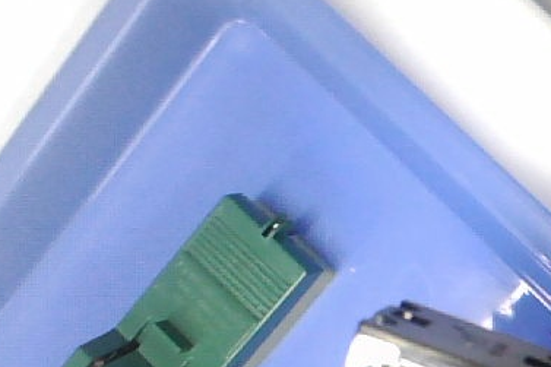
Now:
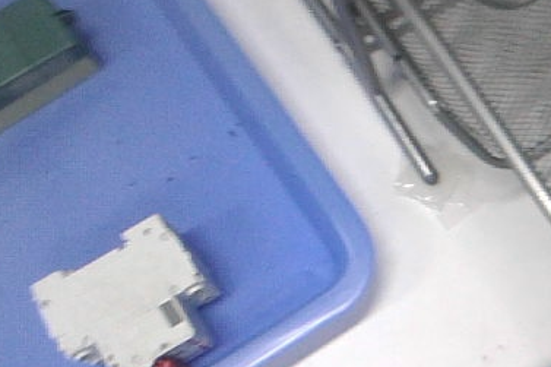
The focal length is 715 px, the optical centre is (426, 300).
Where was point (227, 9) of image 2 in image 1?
[491, 124]
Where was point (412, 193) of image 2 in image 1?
out of view
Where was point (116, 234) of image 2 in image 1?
out of view
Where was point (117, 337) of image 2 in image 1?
out of view
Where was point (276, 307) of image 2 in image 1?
out of view
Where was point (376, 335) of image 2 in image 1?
out of view
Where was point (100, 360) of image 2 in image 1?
out of view
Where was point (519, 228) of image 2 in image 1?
out of view
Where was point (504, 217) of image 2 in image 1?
out of view
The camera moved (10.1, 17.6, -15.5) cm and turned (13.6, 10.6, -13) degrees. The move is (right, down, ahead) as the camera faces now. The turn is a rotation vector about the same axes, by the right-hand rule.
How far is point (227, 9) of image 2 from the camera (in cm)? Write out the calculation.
Match in image 1: (491, 124)
Lens distortion: small
Without the rotation = (491, 124) rotated by (-13.6, -10.6, 13) degrees = (377, 300)
Parallax in y = 300 - 9 = 291 px
Pixels from centre = 300 - 300 = 0 px
Depth = (focal length * move down - pixels from centre * move ahead) / parallax = (715 * 17.6 - 0 * (-15.5)) / 291 = (12584 - 0) / 291 = 12584 / 291 = 43.2 cm
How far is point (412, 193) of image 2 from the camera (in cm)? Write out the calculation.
Match in image 1: out of view, so can't triangulate
Depth by eye ≈ 40.8 cm
